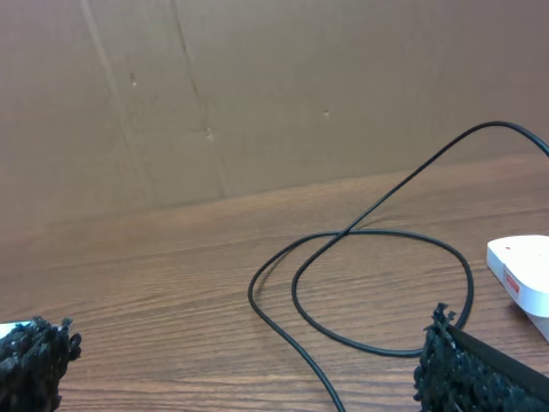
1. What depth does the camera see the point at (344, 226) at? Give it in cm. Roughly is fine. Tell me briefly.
The depth of the point at (344, 226) is 50 centimetres.
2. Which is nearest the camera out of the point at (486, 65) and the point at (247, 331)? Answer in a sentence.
The nearer to the camera, of the point at (486, 65) and the point at (247, 331), is the point at (247, 331).
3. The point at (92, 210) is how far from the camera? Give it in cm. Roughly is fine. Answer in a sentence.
From where the picture was taken, the point at (92, 210) is about 69 centimetres away.
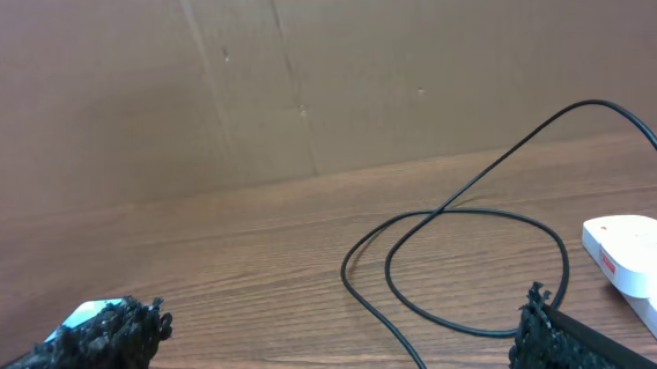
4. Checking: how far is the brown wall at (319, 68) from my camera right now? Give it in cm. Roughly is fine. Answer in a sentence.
From where the picture was taken, the brown wall at (319, 68) is about 59 centimetres away.
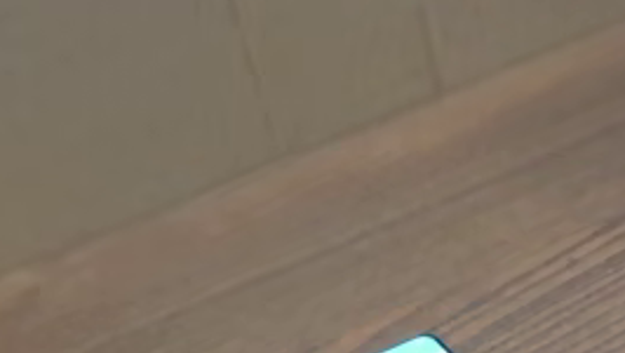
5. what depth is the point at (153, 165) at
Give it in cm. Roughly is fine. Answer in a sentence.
In camera coordinates, the point at (153, 165) has a depth of 62 centimetres.
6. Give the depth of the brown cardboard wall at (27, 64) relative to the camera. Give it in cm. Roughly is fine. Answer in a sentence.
The depth of the brown cardboard wall at (27, 64) is 56 centimetres.
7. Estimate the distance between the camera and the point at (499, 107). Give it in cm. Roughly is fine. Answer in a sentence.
Relative to the camera, the point at (499, 107) sits at a depth of 63 centimetres.
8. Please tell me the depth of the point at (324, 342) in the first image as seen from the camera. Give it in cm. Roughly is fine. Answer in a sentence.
Along the camera's viewing axis, the point at (324, 342) in the first image is 33 centimetres out.
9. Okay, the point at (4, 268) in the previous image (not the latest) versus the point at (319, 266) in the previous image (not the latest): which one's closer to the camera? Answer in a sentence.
Between the point at (319, 266) in the previous image (not the latest) and the point at (4, 268) in the previous image (not the latest), the nearer to the camera turns out to be the point at (319, 266) in the previous image (not the latest).
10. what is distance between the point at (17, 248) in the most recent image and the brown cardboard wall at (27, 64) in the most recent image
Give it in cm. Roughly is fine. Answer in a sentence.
The distance separating the point at (17, 248) in the most recent image and the brown cardboard wall at (27, 64) in the most recent image is roughly 15 centimetres.
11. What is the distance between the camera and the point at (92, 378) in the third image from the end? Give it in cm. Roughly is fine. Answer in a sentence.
From where the picture was taken, the point at (92, 378) in the third image from the end is about 34 centimetres away.
